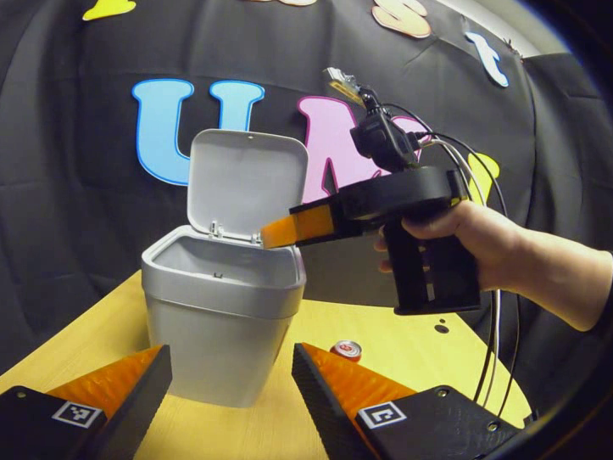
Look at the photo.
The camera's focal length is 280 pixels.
The can located at [347, 350] is how far from the camera?
(1) 0.474 meters (2) 0.677 meters
1
the camera and the bin located at [222, 305] more than 0.7 meters apart?
(1) Yes (2) No
2
Which one's nearer, the spot at [54, 91] or the spot at [197, 366]?
(1) the spot at [54, 91] (2) the spot at [197, 366]
2
Which has the larger distance to the camera, the spot at [2, 223] or the spot at [83, 72]?
(1) the spot at [83, 72] (2) the spot at [2, 223]
1
Find out if the spot at [181, 43] is farther than 0.34 meters from the camera
(1) Yes (2) No
1
